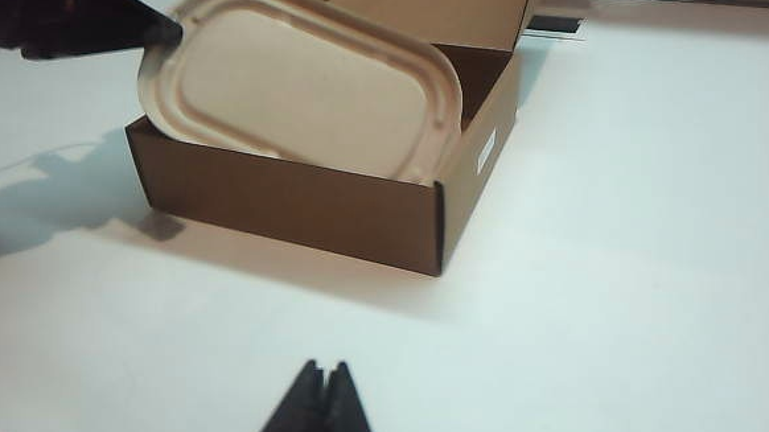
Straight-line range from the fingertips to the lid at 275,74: 30.6 centimetres.
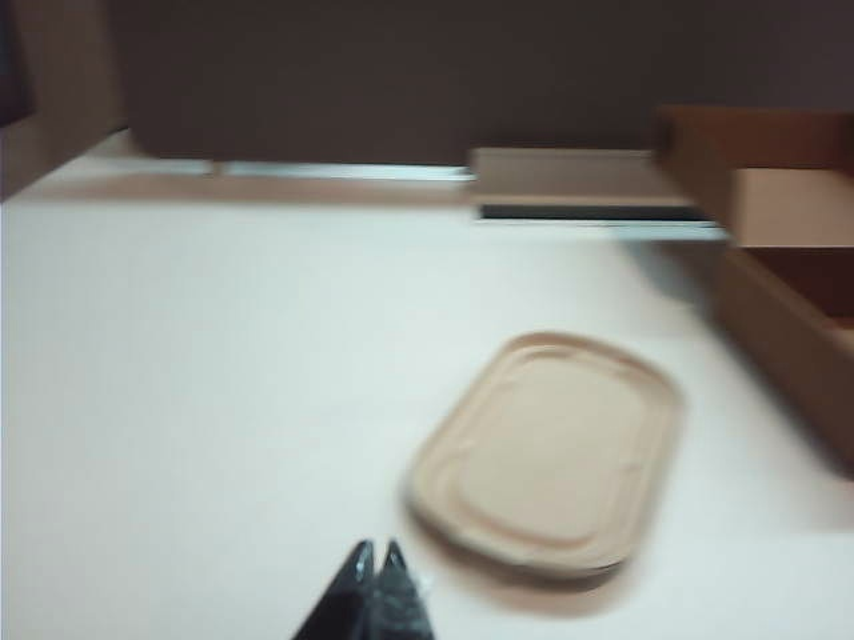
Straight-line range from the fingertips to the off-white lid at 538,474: 24.5 centimetres.
